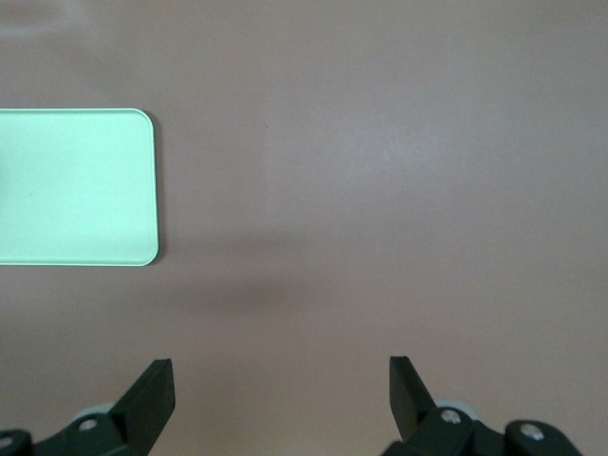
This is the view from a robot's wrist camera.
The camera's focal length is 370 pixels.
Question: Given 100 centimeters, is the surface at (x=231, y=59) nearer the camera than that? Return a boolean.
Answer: true

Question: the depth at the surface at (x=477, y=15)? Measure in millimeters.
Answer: 576 millimeters

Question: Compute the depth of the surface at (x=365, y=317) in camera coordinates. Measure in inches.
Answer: 25.3 inches

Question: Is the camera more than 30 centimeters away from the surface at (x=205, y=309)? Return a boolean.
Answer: true

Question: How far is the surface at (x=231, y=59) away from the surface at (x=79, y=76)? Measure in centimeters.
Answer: 26.0 centimeters

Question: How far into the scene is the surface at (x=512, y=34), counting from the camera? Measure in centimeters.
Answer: 57.8 centimeters

